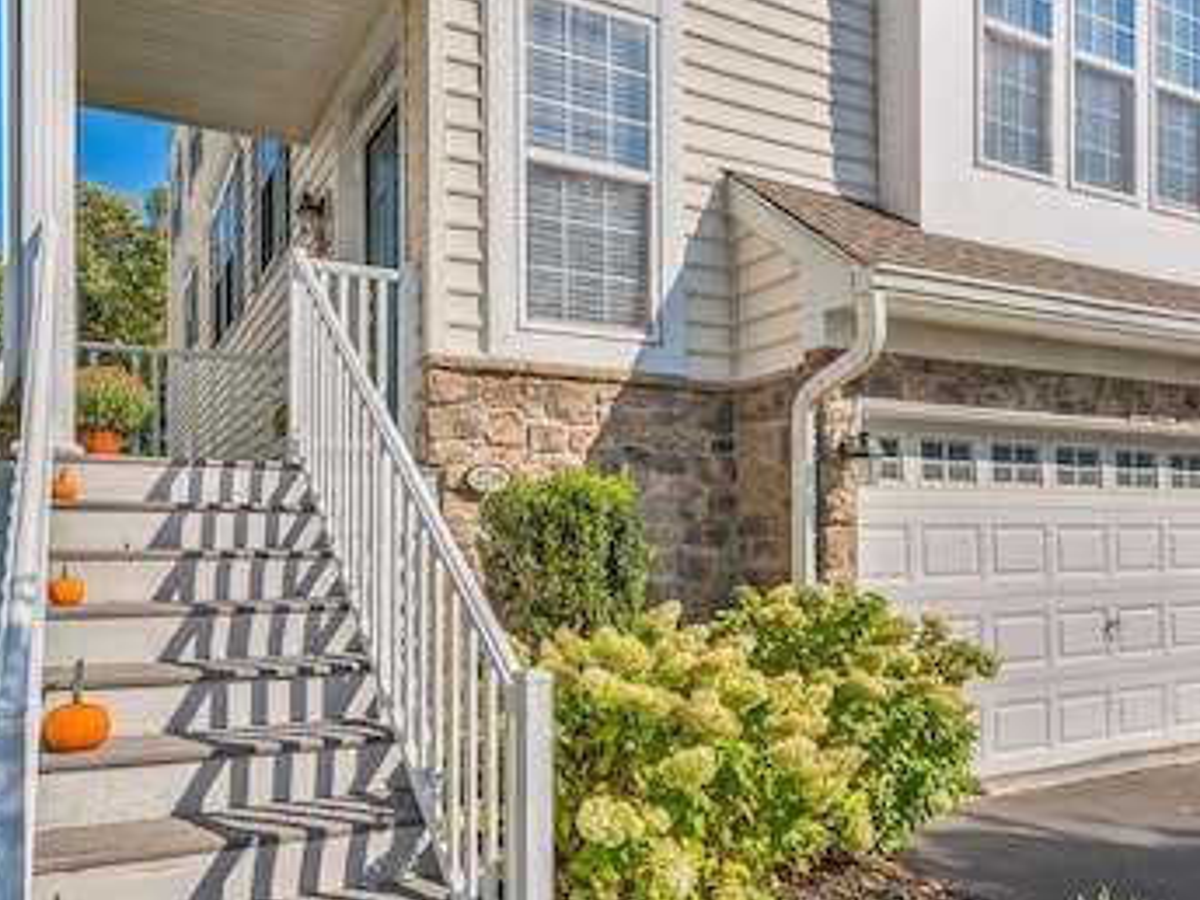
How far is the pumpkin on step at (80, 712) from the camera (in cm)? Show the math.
Edge pixels: (79, 659), (79, 753)
Actual size: about 29.4 cm
Size in the image = 753 - 659 = 94 px
Focal length: about 950 px
Depth = focal length * actual size / size in the image = 950 * 29.4 / 94 = 297.1 cm
